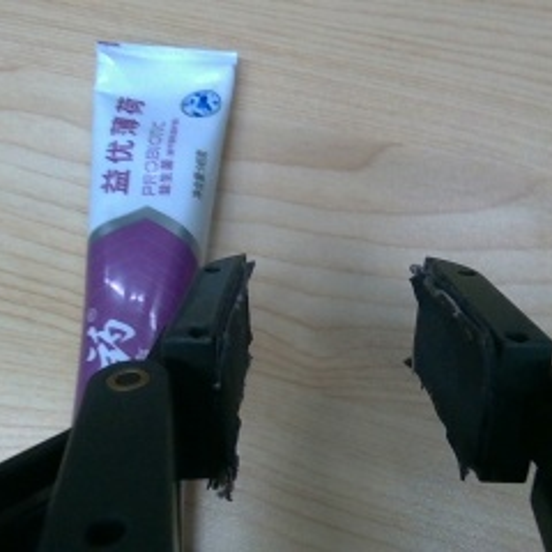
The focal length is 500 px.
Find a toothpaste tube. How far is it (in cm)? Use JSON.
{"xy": [164, 86], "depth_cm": 16.3}
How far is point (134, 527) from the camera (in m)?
0.05
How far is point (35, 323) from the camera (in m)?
0.15
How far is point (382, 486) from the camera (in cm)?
14.1
